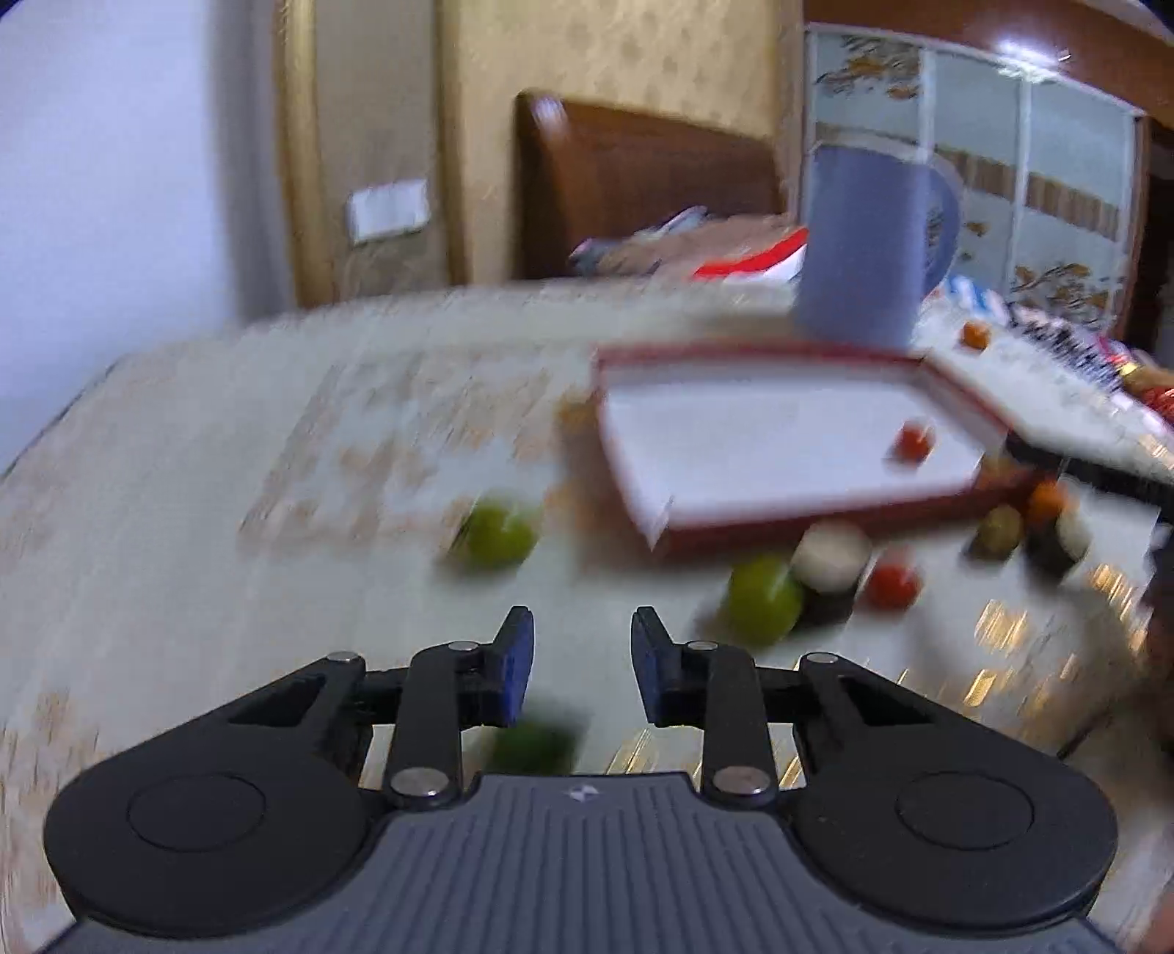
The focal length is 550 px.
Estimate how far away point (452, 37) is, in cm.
80.3
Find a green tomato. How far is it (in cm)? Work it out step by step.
Location: (496, 532)
Edge pixels: (464, 521), (530, 551)
Span in the image = sqrt((530 - 464)^2 + (551 - 521)^2) = 72 px
Actual span ≈ 3.4 cm
Depth = focal length * actual span / span in the image = 550 * 3.4 / 72 = 26.0 cm
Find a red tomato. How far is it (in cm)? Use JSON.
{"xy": [892, 583], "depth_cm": 22.6}
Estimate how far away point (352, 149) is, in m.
0.78
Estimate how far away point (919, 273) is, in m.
0.49
